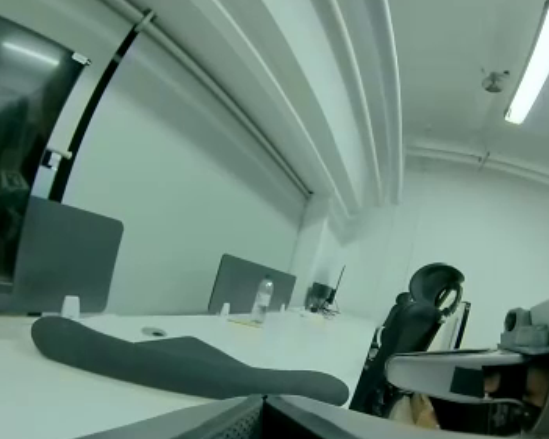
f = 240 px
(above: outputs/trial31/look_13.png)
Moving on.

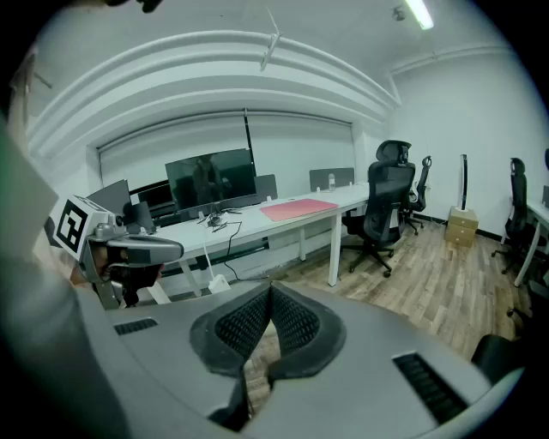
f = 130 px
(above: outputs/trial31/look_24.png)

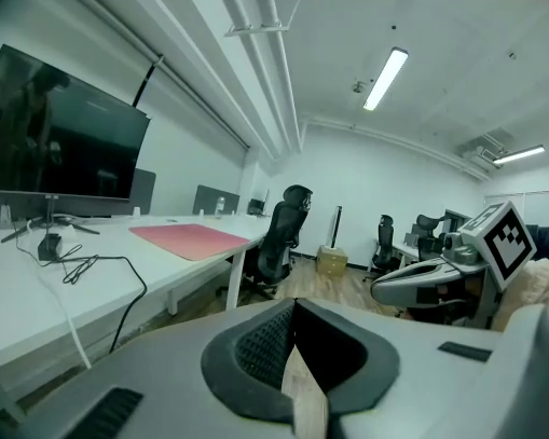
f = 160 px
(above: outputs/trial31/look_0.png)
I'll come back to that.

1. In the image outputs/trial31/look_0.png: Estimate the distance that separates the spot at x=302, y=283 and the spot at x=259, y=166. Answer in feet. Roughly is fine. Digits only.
6
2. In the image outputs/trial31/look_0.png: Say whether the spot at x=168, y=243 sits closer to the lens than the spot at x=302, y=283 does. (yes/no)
yes
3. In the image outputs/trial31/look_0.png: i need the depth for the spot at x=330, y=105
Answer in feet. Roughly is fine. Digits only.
9
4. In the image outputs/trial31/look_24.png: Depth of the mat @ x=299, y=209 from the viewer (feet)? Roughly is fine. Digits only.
3
